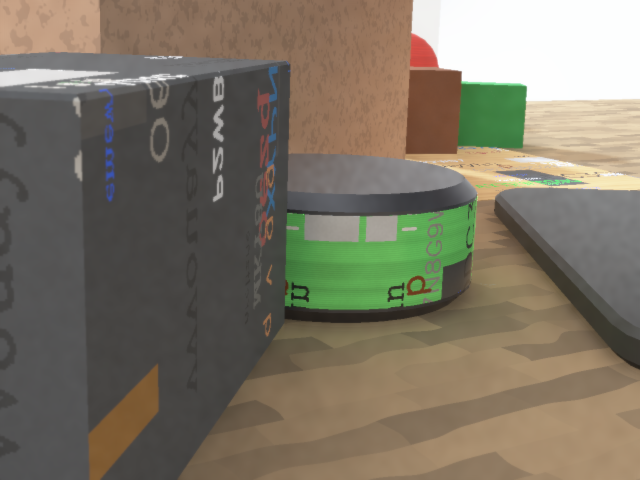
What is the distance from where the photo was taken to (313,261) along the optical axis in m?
0.244

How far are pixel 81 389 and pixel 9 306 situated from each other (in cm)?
1.4

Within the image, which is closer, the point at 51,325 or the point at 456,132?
the point at 51,325

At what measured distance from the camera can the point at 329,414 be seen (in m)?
0.192

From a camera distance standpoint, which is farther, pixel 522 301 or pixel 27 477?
pixel 522 301

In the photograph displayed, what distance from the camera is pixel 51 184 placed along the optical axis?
11.5 cm

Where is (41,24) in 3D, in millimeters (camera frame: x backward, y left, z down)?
(-268, 79, -61)

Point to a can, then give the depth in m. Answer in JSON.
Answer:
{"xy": [375, 238], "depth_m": 0.243}

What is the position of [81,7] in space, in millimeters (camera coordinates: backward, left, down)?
(-262, 66, -65)

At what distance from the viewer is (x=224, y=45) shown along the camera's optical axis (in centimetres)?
32.9

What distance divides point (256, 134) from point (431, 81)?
395mm

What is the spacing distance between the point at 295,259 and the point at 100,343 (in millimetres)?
124

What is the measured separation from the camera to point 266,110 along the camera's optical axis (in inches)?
8.25

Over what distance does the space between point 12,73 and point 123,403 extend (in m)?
0.055

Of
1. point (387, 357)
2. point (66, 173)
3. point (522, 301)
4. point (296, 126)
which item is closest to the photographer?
point (66, 173)

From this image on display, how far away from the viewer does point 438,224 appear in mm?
251

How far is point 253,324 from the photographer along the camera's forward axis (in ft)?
0.693

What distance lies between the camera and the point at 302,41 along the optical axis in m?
0.391
